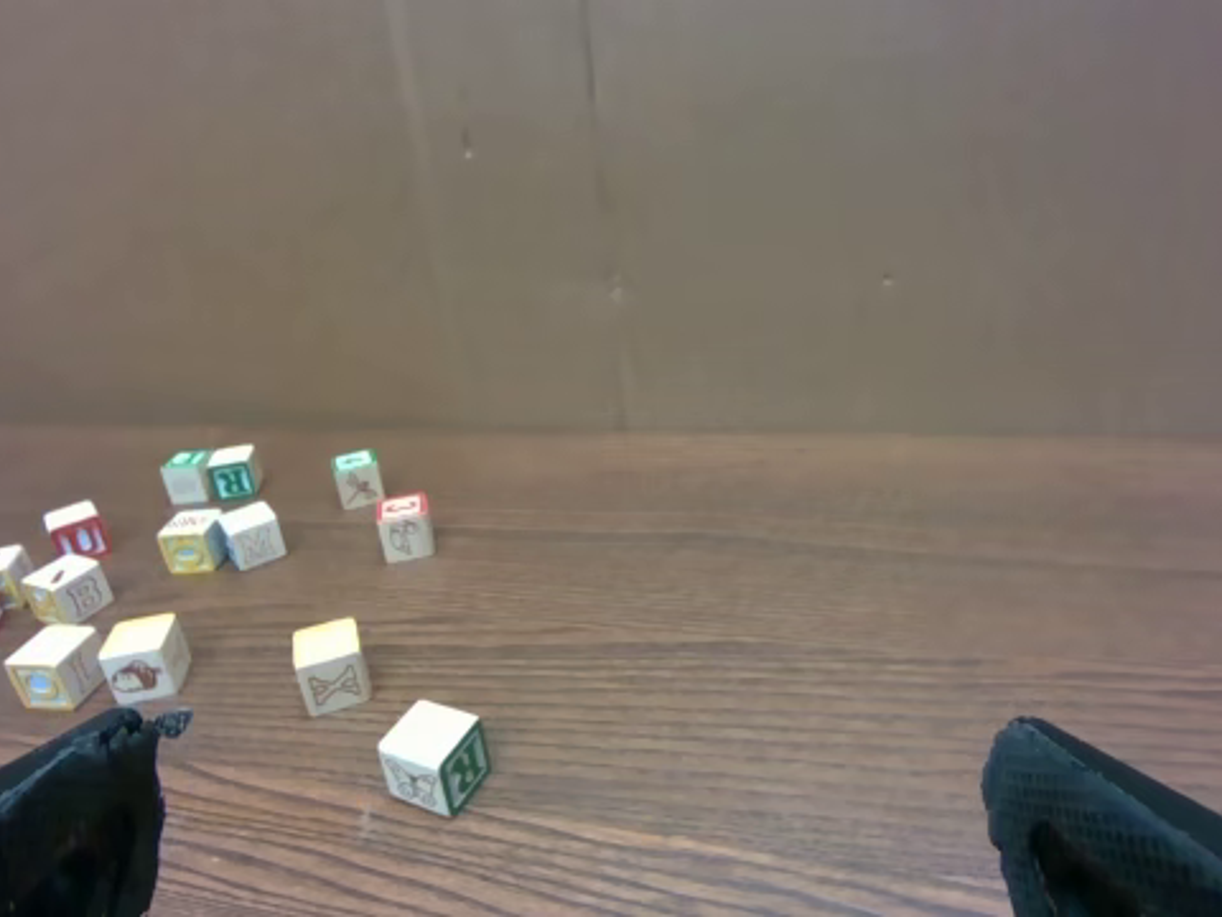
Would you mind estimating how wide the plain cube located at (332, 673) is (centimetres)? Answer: 2.9
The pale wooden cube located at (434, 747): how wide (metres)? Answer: 0.044
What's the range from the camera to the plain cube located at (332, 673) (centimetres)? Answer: 38.1
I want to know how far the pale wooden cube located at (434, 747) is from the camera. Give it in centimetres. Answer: 31.9
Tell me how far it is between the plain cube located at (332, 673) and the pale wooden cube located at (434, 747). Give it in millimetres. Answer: 86
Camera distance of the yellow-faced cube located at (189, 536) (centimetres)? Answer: 51.2
